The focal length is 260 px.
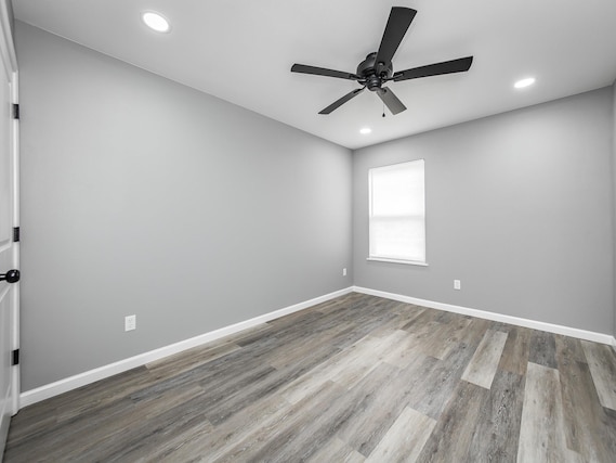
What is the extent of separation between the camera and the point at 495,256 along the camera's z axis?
3134 millimetres

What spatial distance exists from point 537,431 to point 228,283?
266 cm

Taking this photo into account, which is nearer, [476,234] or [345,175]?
[476,234]

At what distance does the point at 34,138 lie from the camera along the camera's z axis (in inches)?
70.7

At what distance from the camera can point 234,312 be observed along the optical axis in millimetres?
2897

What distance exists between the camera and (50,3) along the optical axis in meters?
1.63

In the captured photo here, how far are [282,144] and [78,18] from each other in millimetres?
2062

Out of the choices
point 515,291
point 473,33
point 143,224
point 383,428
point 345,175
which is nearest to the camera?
point 383,428

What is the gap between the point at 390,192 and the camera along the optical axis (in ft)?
13.6

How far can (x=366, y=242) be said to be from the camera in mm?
4421

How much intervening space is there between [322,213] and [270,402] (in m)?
2.72

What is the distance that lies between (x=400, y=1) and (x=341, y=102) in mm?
801

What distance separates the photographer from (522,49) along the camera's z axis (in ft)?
6.46

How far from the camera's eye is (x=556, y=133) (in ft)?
8.99

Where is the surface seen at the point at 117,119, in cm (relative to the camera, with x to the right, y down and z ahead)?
(-155, -91, 213)

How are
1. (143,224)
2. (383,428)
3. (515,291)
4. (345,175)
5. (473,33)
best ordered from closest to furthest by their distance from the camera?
(383,428)
(473,33)
(143,224)
(515,291)
(345,175)

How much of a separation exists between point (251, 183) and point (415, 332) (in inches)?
98.8

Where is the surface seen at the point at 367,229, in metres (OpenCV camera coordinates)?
(1.03, -0.04, 4.41)

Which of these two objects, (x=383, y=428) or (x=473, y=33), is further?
(x=473, y=33)

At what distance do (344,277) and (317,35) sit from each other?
3437 mm

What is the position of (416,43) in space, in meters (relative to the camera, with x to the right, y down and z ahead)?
(0.82, -1.42, 1.93)

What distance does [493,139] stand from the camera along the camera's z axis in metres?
3.13

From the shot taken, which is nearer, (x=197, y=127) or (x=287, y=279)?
(x=197, y=127)
